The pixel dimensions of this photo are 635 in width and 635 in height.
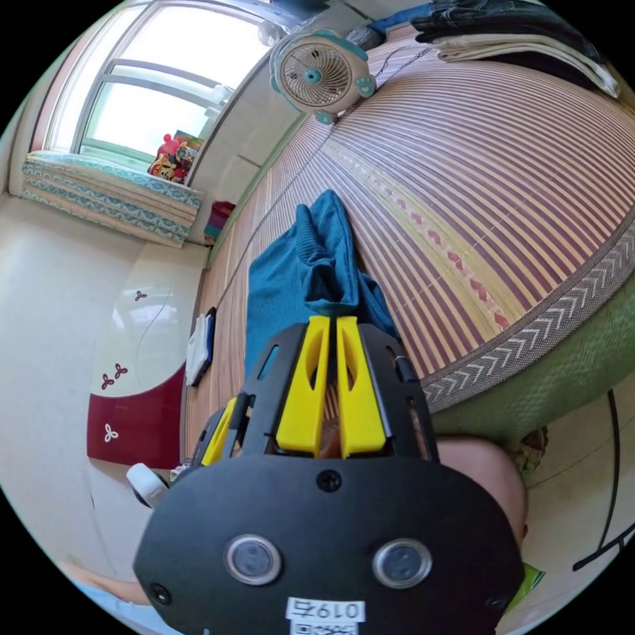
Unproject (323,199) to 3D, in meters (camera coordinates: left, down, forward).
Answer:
(-0.012, -0.291, 0.475)

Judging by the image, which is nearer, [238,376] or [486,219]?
[486,219]

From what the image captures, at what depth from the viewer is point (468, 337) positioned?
0.20 m

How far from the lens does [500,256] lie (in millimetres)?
173

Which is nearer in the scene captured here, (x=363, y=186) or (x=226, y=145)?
(x=363, y=186)

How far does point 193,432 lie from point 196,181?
2.29 m

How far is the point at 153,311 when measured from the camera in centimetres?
156.9

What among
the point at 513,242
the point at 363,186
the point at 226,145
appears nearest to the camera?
the point at 513,242

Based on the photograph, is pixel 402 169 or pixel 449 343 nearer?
pixel 449 343

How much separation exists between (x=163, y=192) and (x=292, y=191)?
6.111 feet

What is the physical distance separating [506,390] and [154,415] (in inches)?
70.32

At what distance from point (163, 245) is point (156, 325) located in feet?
3.69

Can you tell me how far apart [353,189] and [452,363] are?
1.379ft

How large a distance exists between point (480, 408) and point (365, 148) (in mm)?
589

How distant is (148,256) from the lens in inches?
72.49

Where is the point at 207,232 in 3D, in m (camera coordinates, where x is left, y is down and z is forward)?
(1.325, -1.000, 2.215)

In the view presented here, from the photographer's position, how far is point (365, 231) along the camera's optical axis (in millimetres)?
369

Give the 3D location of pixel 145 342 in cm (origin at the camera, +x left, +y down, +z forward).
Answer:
(141.4, 20.6, 138.9)

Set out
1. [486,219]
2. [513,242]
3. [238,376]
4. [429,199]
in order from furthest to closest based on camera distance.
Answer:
[238,376] > [429,199] > [486,219] > [513,242]

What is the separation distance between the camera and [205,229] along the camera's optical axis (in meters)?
2.18

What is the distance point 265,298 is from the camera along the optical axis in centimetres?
53.5

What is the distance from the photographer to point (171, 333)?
155.6cm

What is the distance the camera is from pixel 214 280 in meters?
1.65
